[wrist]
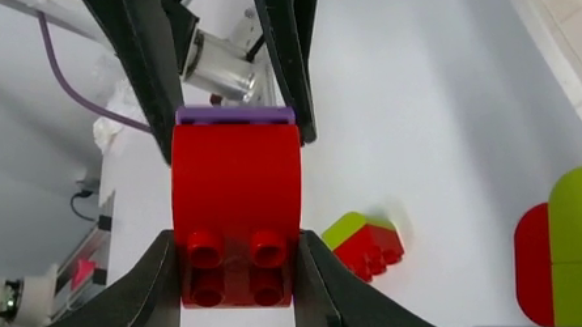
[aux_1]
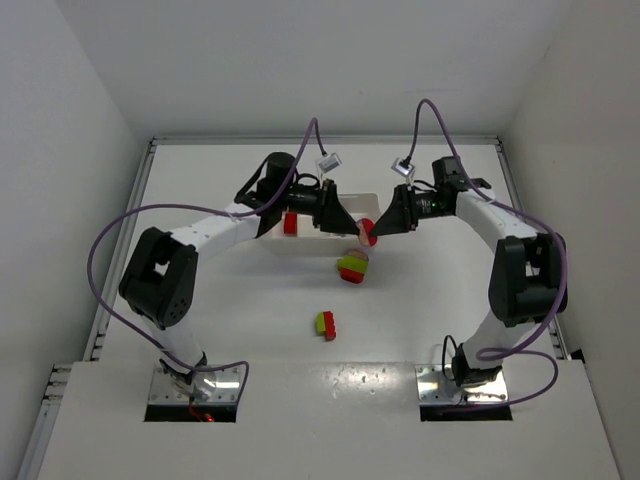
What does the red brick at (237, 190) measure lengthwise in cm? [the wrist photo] 4.8 centimetres
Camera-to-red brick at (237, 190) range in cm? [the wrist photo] 12.3 centimetres
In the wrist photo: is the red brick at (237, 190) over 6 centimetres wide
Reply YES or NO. NO
